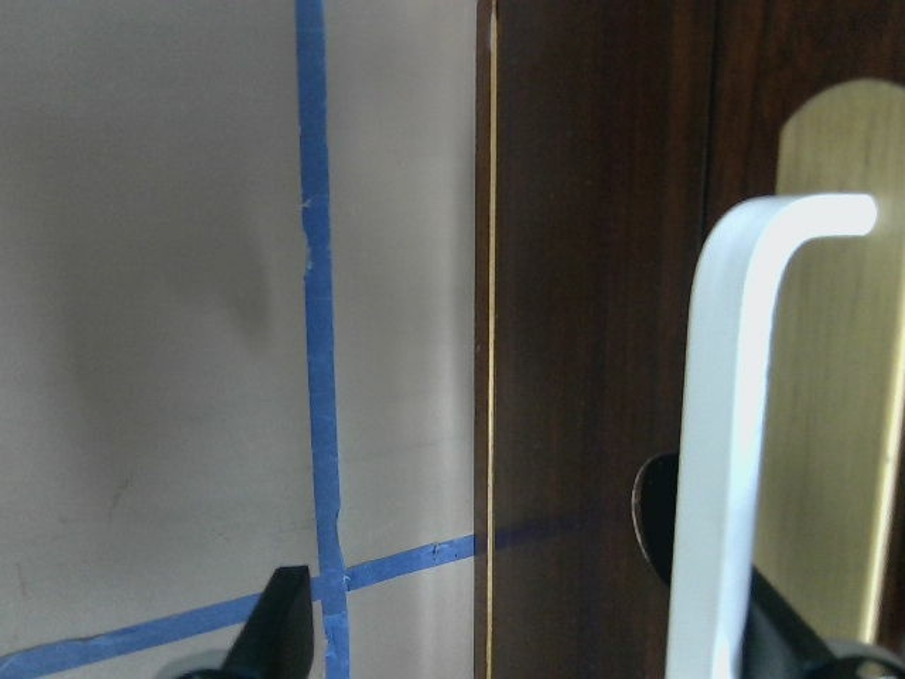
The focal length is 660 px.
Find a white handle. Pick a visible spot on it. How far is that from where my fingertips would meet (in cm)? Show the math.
Where the fingertips would meet: pixel (507, 577), depth ≈ 16.0 cm
White handle: pixel (752, 244), depth ≈ 11.0 cm
Ahead = object depth - fingertip depth = 11.0 - 16.0 = -5.0 cm
Right of the fingertips ≈ 3.7 cm
Down from the fingertips ≈ -7.4 cm
Straight-line distance = √(ahead² + right² + down²) = √((-5.0)² + 3.7² + (-7.4)²) = 9.7 cm
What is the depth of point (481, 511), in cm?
27.7
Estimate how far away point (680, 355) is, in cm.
17.2
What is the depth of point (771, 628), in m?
0.114
